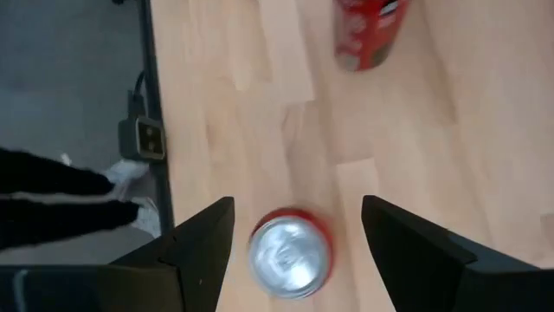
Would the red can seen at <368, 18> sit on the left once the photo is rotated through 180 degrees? yes
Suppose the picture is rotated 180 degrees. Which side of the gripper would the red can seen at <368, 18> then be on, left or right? left
